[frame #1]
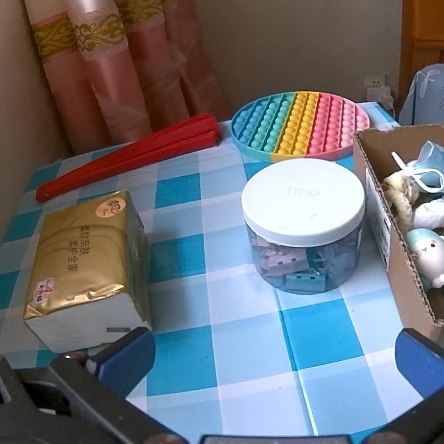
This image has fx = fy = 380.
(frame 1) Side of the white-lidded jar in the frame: right.
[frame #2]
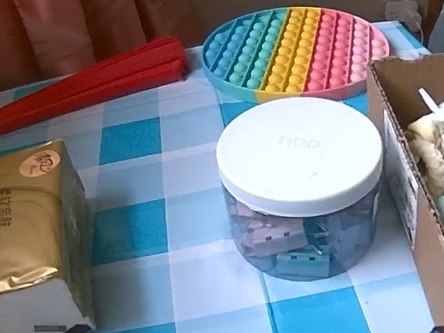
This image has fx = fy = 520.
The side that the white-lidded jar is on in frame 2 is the right.
